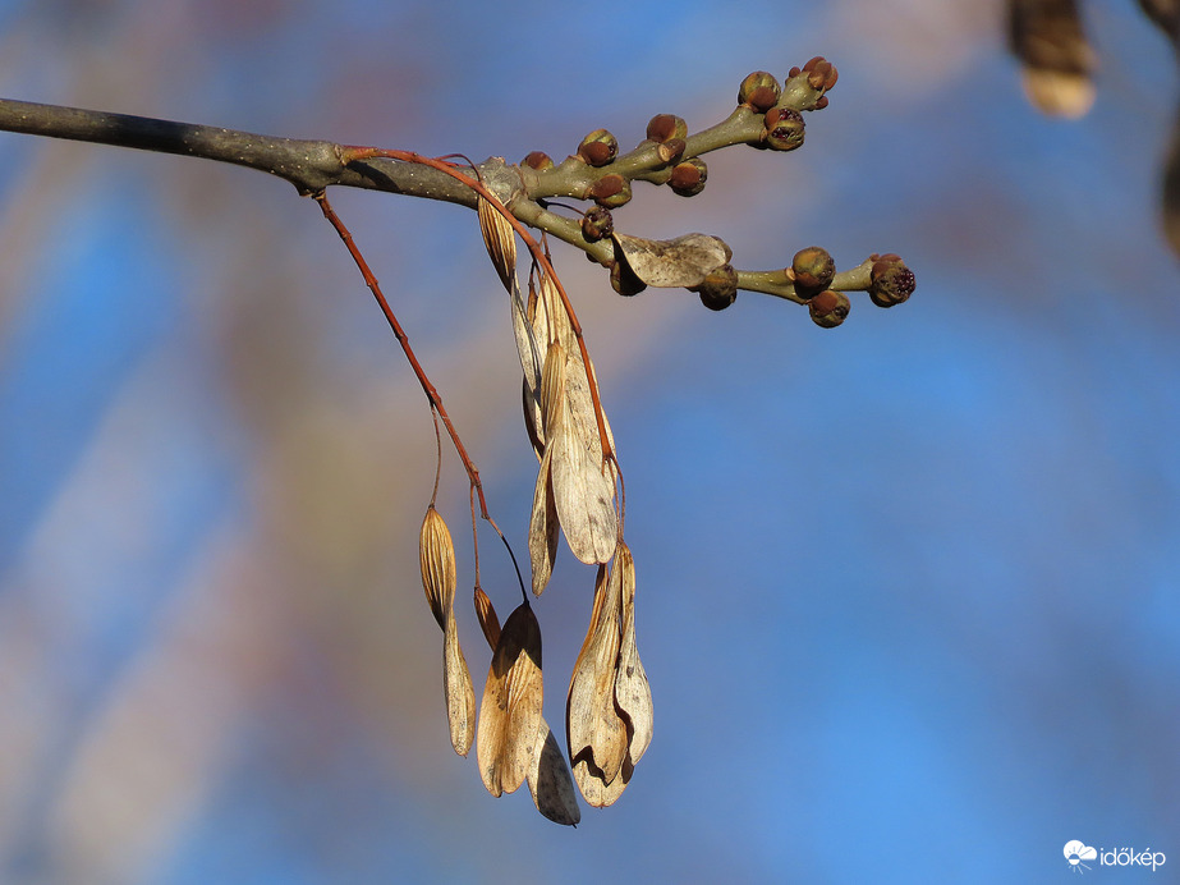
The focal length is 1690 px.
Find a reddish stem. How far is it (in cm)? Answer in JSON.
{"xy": [528, 243], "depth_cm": 24.7}
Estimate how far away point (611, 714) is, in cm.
24.4
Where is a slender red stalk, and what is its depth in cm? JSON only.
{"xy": [426, 388], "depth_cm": 25.9}
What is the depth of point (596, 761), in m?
0.24
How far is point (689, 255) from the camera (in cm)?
24.7
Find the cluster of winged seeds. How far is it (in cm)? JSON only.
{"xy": [593, 540], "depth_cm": 23.7}
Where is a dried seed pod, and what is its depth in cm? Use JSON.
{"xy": [543, 485], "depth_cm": 24.4}
